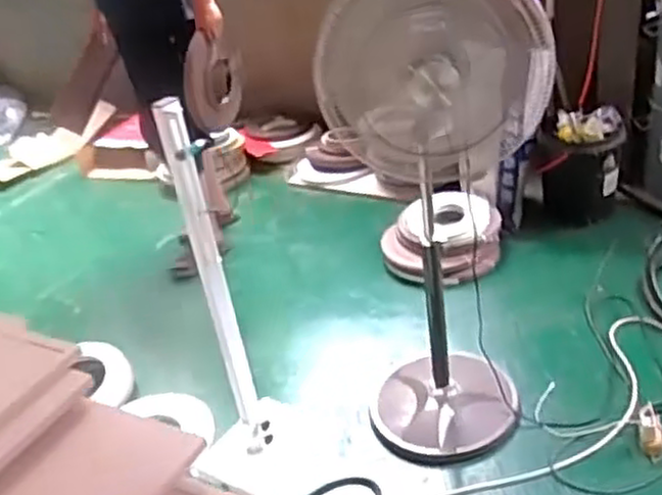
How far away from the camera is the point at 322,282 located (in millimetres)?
2863

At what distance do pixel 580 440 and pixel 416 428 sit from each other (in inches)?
18.24

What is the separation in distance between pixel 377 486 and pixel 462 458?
248 mm

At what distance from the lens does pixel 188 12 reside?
2680mm

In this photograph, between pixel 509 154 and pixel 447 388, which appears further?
pixel 509 154

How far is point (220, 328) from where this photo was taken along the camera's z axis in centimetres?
193.9

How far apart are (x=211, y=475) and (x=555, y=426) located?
0.956m

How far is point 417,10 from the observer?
168.9 centimetres

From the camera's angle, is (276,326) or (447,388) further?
(276,326)

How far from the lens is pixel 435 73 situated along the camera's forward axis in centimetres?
151.6

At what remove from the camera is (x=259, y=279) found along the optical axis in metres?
2.922

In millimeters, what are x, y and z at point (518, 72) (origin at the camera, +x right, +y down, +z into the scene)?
(667, -620, 2646)

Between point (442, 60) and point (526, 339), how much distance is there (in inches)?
48.55

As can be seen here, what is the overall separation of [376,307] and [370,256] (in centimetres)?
31.7

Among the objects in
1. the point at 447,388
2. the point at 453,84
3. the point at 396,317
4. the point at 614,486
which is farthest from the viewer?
the point at 396,317

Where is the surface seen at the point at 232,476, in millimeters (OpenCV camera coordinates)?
(-265, 626, 2094)

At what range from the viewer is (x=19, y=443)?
3.275 ft

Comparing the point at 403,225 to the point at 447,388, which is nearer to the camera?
the point at 447,388

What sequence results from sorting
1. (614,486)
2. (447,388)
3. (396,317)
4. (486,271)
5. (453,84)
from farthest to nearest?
(486,271) → (396,317) → (447,388) → (614,486) → (453,84)

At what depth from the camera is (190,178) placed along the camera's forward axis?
1.697 meters

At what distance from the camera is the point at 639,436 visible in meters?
1.974

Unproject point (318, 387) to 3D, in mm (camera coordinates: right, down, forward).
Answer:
(-36, 437, 2366)

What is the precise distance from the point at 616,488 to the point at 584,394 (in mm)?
356
